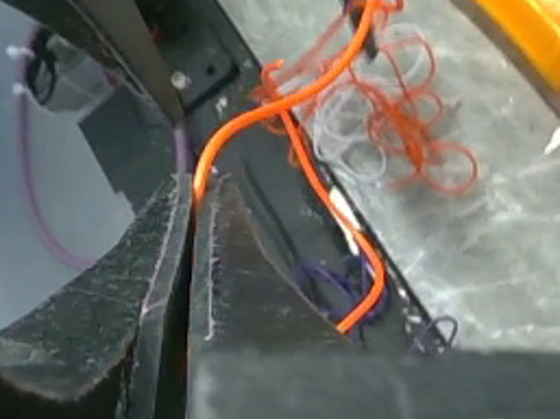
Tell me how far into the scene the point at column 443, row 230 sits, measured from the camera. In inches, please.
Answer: Approx. 19 in
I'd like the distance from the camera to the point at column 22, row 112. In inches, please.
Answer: Approx. 24 in
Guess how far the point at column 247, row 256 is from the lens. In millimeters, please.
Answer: Approx. 107 mm
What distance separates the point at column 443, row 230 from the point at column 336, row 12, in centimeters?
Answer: Approx. 15 cm
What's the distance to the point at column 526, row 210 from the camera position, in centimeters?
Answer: Approx. 47 cm
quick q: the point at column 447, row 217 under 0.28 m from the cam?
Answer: No
